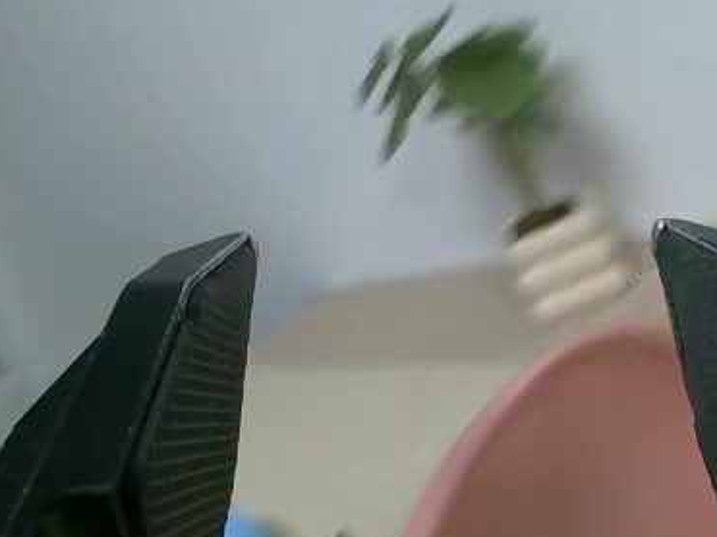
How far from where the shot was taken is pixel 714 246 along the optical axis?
8.6 centimetres

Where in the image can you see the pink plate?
[569, 522]

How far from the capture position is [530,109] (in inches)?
25.20

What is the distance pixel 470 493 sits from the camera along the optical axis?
0.503ft

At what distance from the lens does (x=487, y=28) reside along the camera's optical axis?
2.303ft

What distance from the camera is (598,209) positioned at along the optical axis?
71.6 centimetres

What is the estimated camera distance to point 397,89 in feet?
2.19

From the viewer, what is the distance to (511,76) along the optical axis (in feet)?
2.12

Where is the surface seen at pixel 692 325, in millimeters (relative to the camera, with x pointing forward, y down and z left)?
(92, 7, -41)

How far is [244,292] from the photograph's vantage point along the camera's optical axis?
9.5 cm

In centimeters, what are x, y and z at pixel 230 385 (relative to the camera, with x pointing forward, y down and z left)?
(8.7, 1.3, 1.4)
